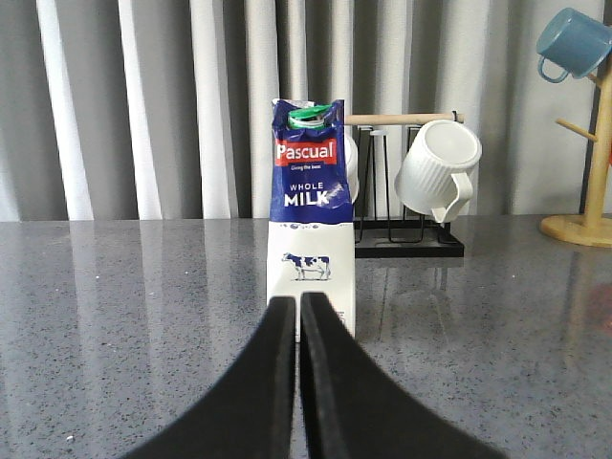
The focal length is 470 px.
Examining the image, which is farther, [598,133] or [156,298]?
[598,133]

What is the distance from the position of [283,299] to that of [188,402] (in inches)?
10.06

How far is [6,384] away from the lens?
0.353m

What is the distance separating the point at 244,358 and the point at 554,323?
426 millimetres

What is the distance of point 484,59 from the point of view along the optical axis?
72.6cm

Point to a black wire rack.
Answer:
(410, 240)

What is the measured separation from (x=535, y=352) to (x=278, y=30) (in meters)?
0.568

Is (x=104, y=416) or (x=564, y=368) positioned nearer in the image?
(x=104, y=416)

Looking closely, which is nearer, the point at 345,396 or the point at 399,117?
the point at 345,396

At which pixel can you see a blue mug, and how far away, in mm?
(573, 40), 609 mm

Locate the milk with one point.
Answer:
(308, 218)

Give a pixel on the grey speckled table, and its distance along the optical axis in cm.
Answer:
(125, 316), 45.3 cm

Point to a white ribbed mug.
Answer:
(439, 169)

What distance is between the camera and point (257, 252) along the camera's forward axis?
2.026 ft

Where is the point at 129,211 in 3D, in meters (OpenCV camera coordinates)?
(-0.307, 0.006, 0.816)

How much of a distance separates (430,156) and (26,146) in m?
0.658

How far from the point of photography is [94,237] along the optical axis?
696mm

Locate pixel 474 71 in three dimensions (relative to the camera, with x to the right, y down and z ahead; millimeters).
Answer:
(259, -211, 727)

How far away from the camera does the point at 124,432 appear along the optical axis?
0.302 m

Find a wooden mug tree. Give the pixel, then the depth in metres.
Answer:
(595, 183), 0.660 metres

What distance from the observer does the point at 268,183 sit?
30.49 inches

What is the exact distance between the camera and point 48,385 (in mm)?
350

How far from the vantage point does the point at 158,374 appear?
0.362 metres
